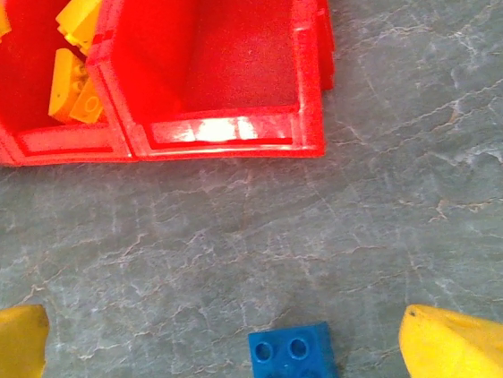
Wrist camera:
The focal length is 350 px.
1. what depth is the blue brick at 294,374 at
Report lengths in cm. Digits only.
14.9
2. What's the tool-frame vertical offset between the gripper's line and the blue brick at 294,374? Report lengths in cm. Digits only. Use signs: + is up.
-6.4
3. Figure out whether the blue brick at 294,374 lies left or right of the hand.
right
